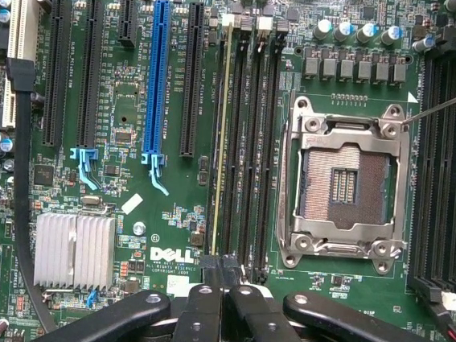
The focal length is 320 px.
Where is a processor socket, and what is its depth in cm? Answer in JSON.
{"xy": [344, 175], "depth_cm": 18.9}
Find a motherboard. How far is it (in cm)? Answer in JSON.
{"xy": [203, 72], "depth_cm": 19.2}
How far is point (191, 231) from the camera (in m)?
0.19
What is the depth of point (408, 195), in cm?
19.0
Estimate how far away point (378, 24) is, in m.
0.19
